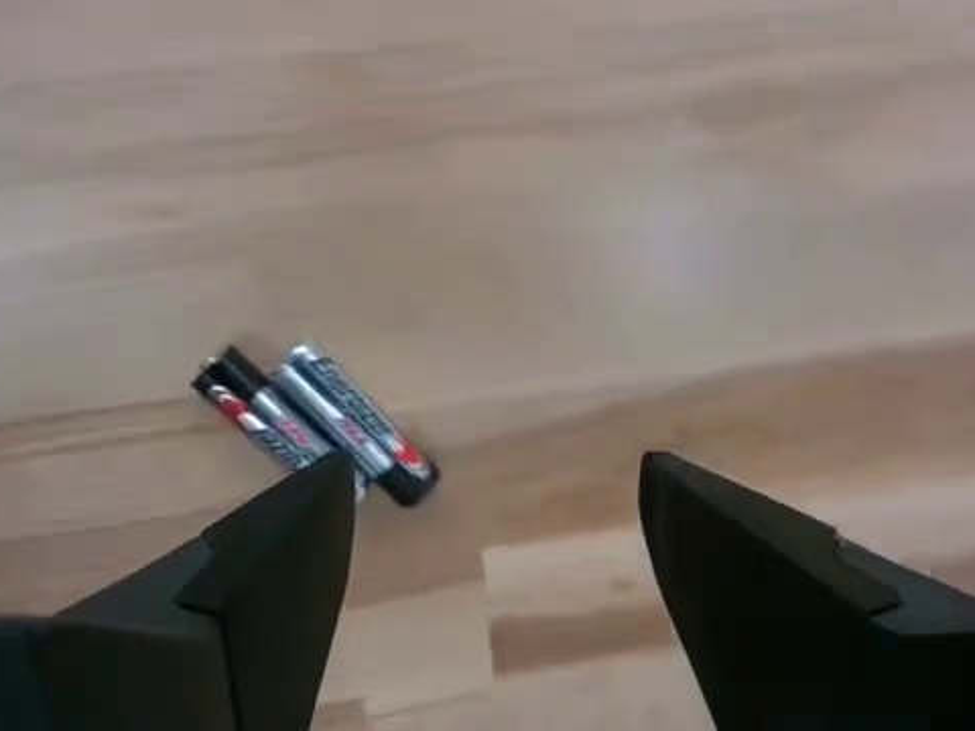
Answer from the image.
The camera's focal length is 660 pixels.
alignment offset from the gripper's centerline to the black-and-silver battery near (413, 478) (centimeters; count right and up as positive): -1.9, -2.7
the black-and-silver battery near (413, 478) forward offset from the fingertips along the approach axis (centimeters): 5.1
